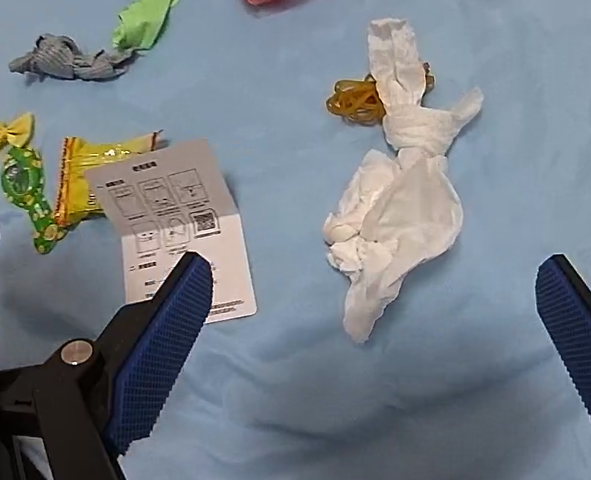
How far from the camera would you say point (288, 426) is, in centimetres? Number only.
25.8
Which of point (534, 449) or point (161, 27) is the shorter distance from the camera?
point (534, 449)
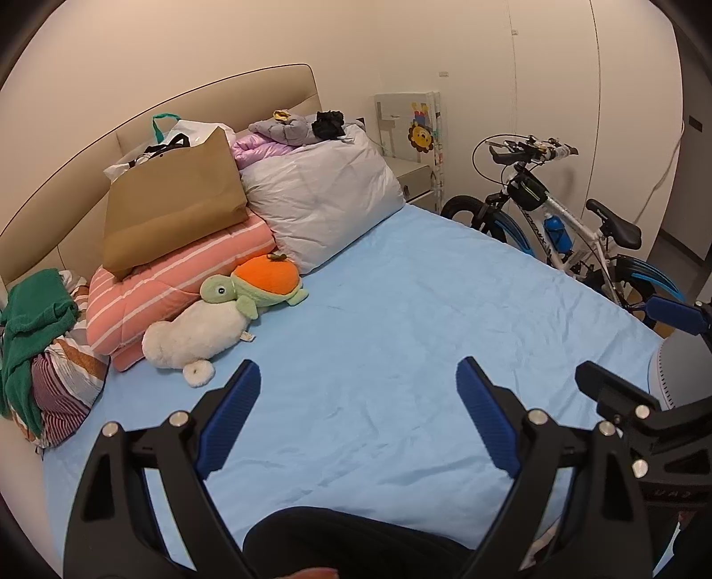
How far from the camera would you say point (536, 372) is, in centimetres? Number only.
42.5
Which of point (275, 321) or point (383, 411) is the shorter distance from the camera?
point (383, 411)
